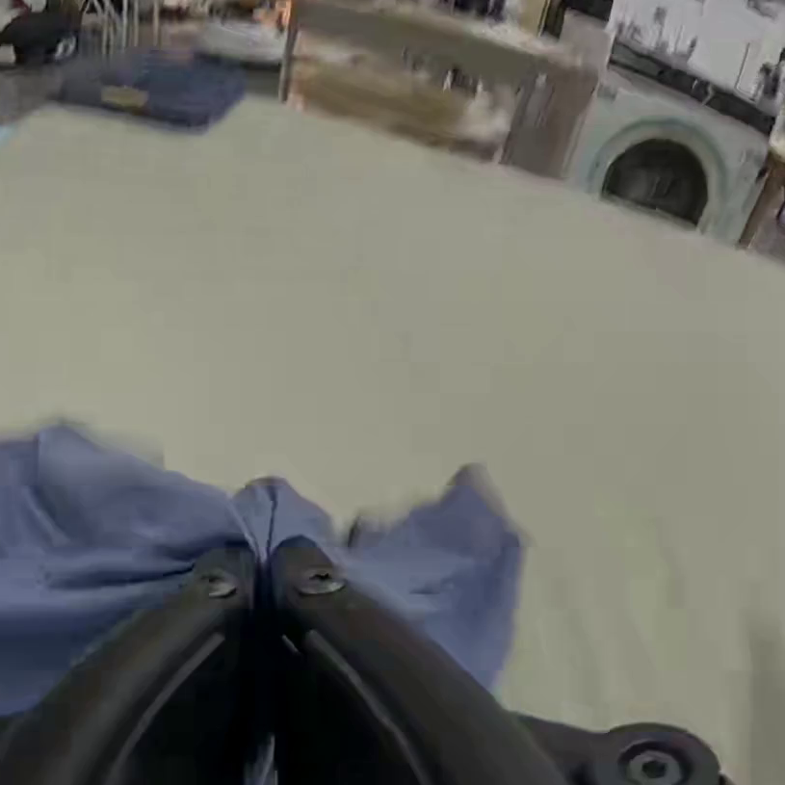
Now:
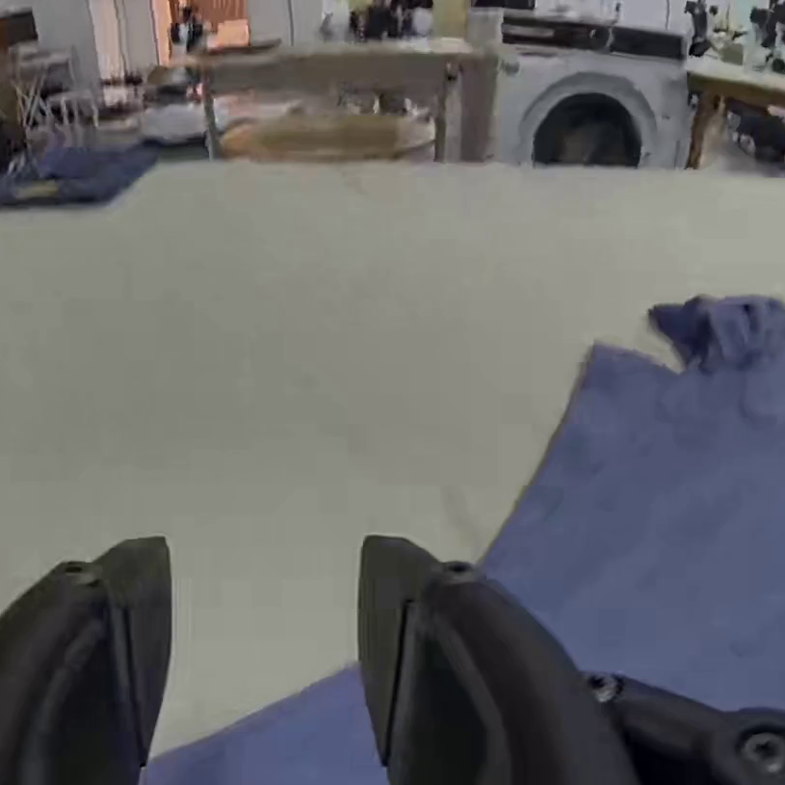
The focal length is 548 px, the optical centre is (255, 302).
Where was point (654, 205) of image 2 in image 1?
[724, 282]
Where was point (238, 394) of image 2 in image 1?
[363, 405]
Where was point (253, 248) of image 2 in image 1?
[362, 227]
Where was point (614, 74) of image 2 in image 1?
[704, 131]
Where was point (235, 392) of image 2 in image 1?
[360, 402]
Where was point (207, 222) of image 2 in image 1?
[310, 182]
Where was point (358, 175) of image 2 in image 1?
[456, 167]
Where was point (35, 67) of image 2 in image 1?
out of view
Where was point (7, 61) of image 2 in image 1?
out of view
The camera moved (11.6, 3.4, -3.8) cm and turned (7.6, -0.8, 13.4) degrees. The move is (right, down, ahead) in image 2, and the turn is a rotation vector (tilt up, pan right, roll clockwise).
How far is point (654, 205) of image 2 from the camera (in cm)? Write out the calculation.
Same point in image 1: (724, 282)
Lens distortion: too large to triangulate
Depth by eye ~ 71.0 cm
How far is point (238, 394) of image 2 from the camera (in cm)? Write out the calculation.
Same point in image 1: (363, 405)
Lens distortion: small
Without the rotation = (363, 405) rotated by (-7.6, 0.8, -13.4) degrees = (405, 452)
Parallax in x = 405 - 238 = 167 px
Pixels from centre = 405 - 255 = 150 px
Depth = (focal length * move right - pixels from centre * move ahead) / parallax = (548 * 11.6 - 150 * (-3.8)) / 167 = (6356.8 - (-570)) / 167 = 6926.8 / 167 = 41.5 cm
